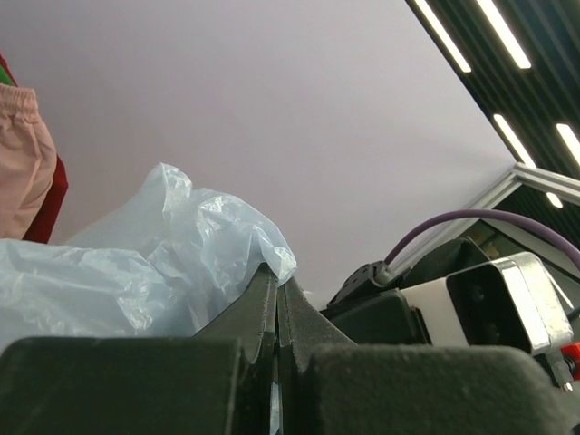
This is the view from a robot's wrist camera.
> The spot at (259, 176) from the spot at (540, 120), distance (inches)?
114.6 inches
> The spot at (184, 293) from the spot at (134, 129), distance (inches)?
27.6 inches
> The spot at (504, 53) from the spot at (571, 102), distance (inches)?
21.5 inches
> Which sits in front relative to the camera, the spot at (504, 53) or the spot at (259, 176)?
the spot at (259, 176)
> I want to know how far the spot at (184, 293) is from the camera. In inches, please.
5.5 inches
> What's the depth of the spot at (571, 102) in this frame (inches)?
97.2 inches
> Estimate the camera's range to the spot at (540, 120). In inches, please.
114.9 inches
